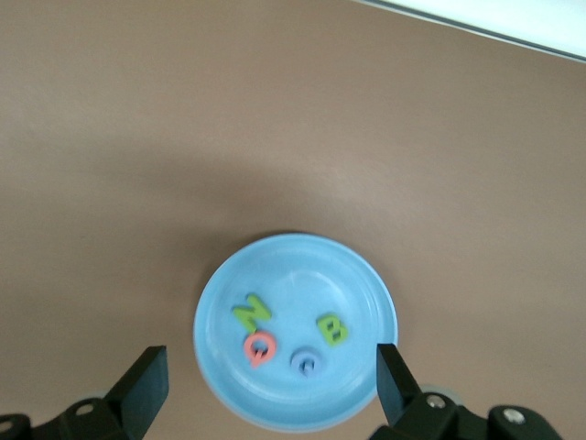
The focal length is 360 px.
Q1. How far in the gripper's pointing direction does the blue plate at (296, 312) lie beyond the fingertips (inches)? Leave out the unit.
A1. 7.7

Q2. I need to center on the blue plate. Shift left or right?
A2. right

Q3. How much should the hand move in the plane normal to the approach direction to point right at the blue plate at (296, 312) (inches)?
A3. right by 0.5; down by 2.2

